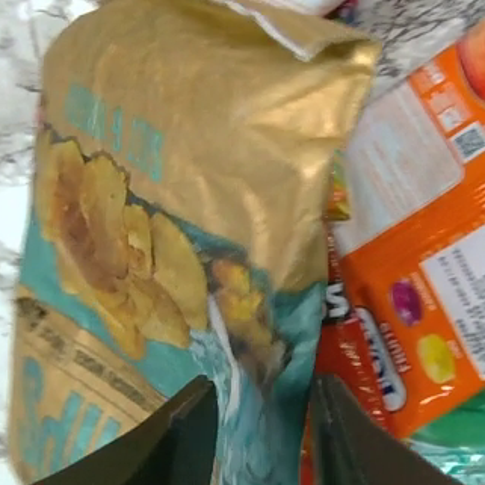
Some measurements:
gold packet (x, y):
(180, 200)
